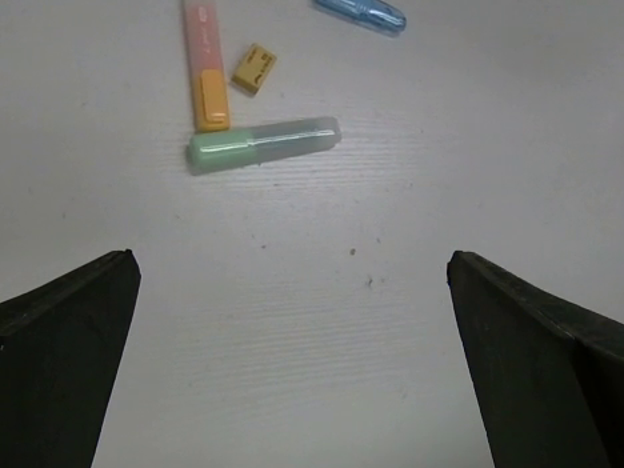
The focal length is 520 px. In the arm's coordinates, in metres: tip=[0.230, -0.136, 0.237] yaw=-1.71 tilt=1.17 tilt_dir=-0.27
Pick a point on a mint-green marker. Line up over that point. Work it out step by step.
Mint-green marker: at (258, 144)
Going straight down, the gripper lands at: (202, 311)
Gap right in the picture ≈ 0.032 m
Gap up in the picture ≈ 0.119 m
Picture right, in the arm's axes = (cos(yaw), sin(yaw)) = (cos(-1.71), sin(-1.71)) = (-0.139, -0.990)
Picture up, in the arm's axes = (-sin(yaw), cos(yaw)) = (0.990, -0.139)
Move = gap right * picture right + gap up * picture up = 0.032 * (-0.139, -0.990) + 0.119 * (0.990, -0.139) = (0.113, -0.048) m
Target = tip + move = (0.230, -0.136) + (0.113, -0.048) = (0.343, -0.184) m
Length of the move = sqrt(0.113^2 + (-0.048)^2) = 0.123 m
Lined up before the move (within 0.02 m)? 0.123 >= 0.02, so no
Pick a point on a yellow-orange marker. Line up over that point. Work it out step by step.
Yellow-orange marker: at (198, 0)
Going straight down, the gripper lands at: (202, 311)
Gap right in the picture ≈ -0.018 m
Gap up in the picture ≈ 0.231 m
Picture right, in the arm's axes = (cos(yaw), sin(yaw)) = (cos(-1.71), sin(-1.71)) = (-0.139, -0.990)
Picture up, in the arm's axes = (-sin(yaw), cos(yaw)) = (0.990, -0.139)
Move = gap right * picture right + gap up * picture up = -0.018 * (-0.139, -0.990) + 0.231 * (0.990, -0.139) = (0.231, -0.014) m
Target = tip + move = (0.230, -0.136) + (0.231, -0.014) = (0.461, -0.150) m
Length of the move = sqrt(0.231^2 + (-0.014)^2) = 0.231 m
Lined up before the move (within 0.02 m)? 0.231 >= 0.02, so no
